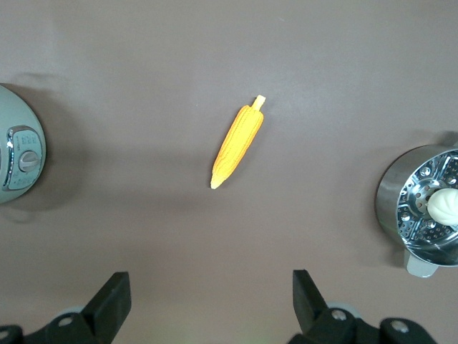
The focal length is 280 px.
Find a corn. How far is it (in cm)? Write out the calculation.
Position in the image: (247, 123)
Endpoints: (212, 187), (262, 96)
Span in the image = sqrt((262 - 212)^2 + (187 - 96)^2) = 104 px
Actual span ≈ 21.0 cm
Depth = focal length * actual span / span in the image = 280 * 21.0 / 104 = 56.5 cm
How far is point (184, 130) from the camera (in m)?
0.58
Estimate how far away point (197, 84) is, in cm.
56.2
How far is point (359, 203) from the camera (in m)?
0.60
